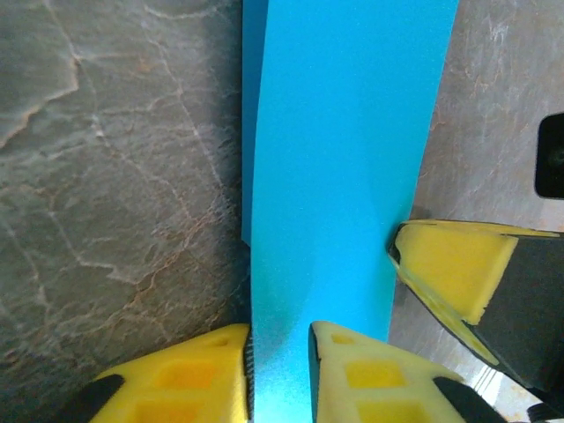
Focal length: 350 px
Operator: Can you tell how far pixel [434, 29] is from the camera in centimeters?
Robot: 12.2
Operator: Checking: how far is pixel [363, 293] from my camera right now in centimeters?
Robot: 14.0
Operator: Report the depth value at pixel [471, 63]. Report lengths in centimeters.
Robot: 16.6
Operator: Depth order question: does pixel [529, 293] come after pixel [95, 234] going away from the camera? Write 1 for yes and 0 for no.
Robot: 1
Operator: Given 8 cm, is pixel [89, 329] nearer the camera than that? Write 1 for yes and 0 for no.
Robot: 1
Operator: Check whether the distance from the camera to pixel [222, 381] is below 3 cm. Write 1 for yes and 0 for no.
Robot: 0
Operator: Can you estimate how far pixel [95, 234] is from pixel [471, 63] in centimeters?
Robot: 18.0
